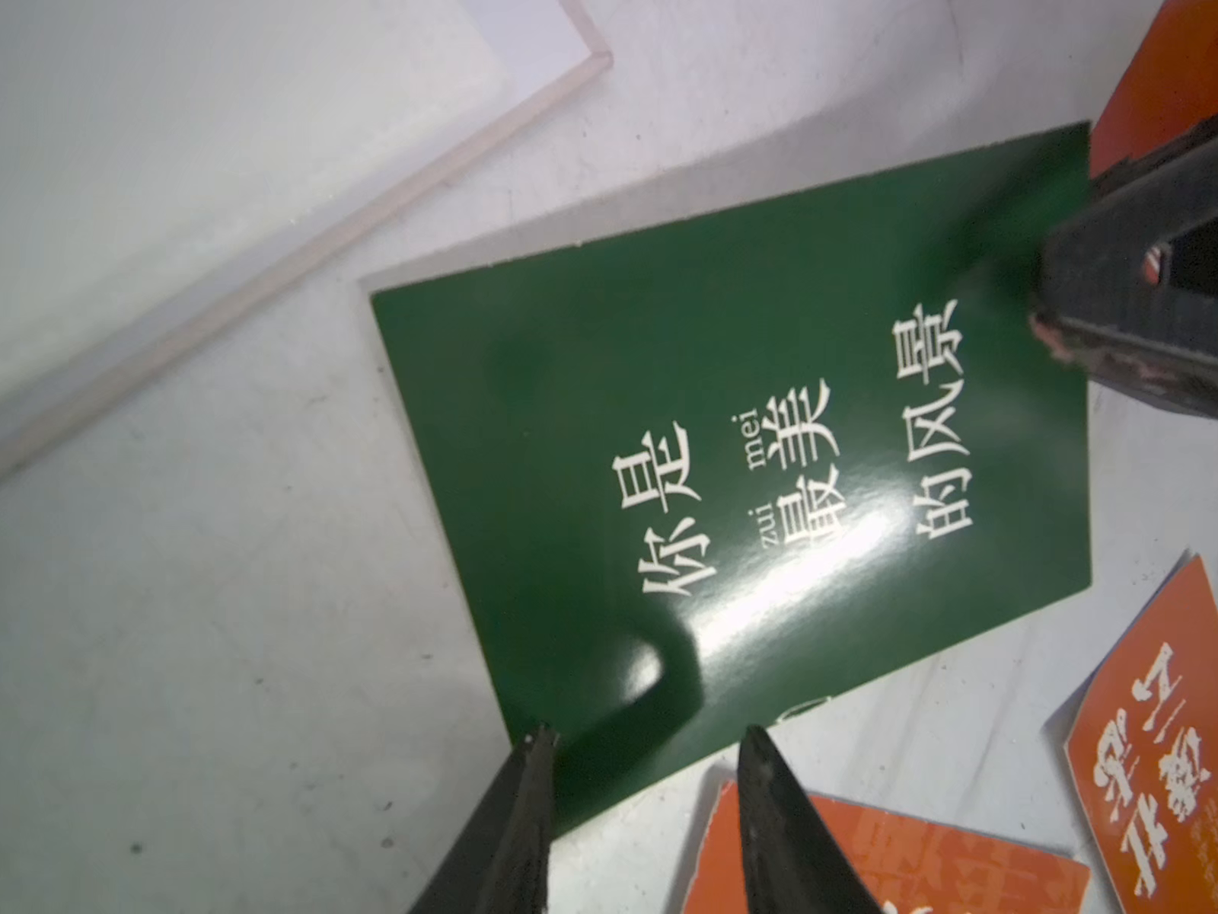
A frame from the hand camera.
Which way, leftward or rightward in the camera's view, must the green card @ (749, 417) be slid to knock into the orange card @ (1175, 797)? Rightward
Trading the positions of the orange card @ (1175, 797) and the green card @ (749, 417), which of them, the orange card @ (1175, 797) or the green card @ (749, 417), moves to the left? The orange card
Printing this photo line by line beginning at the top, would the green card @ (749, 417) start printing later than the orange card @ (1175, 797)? No
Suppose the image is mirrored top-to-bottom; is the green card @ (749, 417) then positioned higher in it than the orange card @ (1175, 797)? No
